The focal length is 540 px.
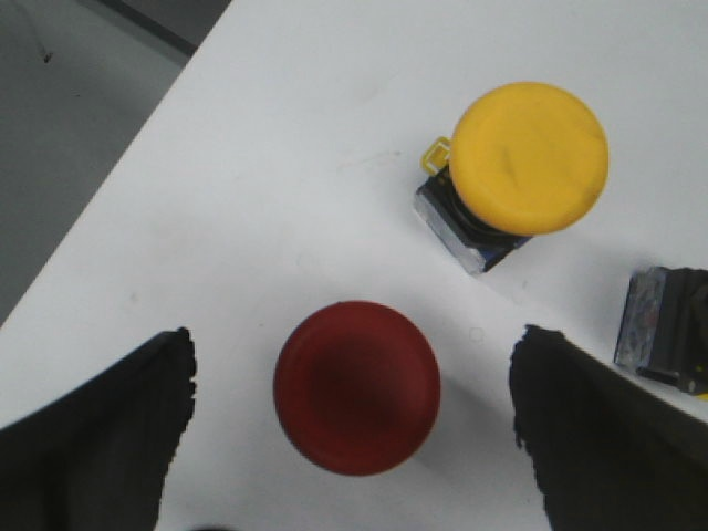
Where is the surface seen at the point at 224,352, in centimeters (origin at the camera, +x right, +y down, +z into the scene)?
(-4.8, 4.0, 19.7)

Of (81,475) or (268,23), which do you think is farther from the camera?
(268,23)

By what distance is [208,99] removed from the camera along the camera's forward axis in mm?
214

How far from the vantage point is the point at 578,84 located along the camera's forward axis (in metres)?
0.215

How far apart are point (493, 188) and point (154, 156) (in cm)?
13.8

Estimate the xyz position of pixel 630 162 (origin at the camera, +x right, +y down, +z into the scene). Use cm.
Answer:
(10.5, -3.0, 20.9)

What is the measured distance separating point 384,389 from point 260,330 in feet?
0.284

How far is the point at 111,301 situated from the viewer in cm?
20.1

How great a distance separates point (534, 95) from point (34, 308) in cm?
18.5

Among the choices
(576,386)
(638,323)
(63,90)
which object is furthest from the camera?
(63,90)

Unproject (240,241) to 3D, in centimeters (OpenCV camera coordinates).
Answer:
(-4.3, 0.0, 20.4)

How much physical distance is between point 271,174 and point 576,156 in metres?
0.115

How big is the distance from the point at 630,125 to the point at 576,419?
15.3 cm

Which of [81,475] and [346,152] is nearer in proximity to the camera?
[81,475]

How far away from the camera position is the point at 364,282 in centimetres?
20.2

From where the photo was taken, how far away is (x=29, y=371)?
19.7 centimetres

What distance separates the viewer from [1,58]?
3.288 ft

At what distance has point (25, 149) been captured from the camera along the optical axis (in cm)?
97.5

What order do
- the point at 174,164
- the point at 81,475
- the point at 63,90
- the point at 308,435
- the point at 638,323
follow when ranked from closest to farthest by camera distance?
the point at 81,475 → the point at 308,435 → the point at 638,323 → the point at 174,164 → the point at 63,90

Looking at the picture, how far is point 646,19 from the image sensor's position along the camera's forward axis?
0.220 metres

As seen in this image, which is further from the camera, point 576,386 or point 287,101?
point 287,101

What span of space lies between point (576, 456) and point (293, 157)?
0.484 feet

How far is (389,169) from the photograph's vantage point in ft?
0.686
